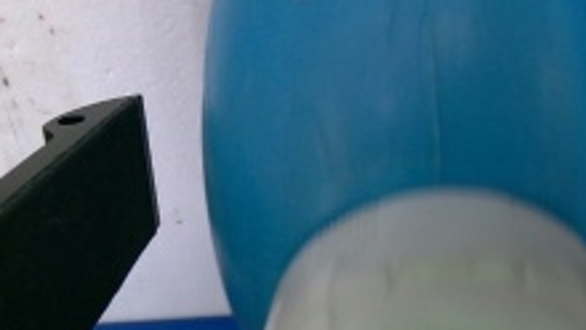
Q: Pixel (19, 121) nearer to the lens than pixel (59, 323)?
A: No
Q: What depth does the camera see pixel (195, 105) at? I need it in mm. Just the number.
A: 310
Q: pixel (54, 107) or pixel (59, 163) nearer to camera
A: pixel (59, 163)
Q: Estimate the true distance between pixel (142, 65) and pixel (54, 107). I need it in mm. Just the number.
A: 55
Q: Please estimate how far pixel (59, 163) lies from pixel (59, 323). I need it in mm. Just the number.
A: 20
